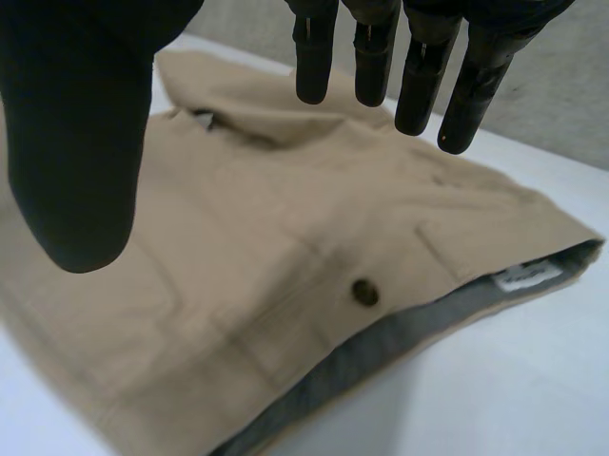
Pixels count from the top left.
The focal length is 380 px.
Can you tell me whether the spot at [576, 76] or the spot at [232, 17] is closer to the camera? the spot at [576, 76]
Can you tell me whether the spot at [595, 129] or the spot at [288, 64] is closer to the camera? the spot at [595, 129]
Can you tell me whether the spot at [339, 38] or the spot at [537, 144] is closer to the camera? the spot at [537, 144]
